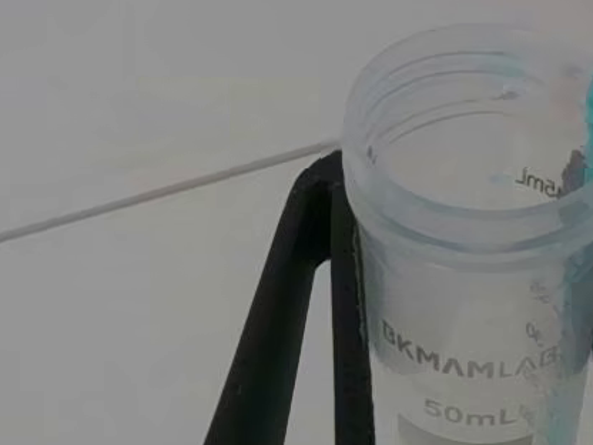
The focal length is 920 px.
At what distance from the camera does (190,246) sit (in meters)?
0.42

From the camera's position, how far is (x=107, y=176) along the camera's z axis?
1.468 feet

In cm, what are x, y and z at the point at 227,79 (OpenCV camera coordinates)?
(-3.2, -7.0, 45.4)

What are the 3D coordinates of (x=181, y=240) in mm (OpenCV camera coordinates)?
(-50, 8, 423)

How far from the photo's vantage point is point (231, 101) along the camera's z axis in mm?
448

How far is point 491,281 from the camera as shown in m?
0.10

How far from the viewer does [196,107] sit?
45.2 cm

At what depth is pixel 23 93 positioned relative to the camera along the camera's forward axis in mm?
485

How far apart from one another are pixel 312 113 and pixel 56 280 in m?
0.14

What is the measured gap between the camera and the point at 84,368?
40.9 centimetres

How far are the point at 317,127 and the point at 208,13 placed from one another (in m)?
0.10

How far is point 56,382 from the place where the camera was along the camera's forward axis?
1.344ft

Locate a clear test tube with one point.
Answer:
(482, 283)
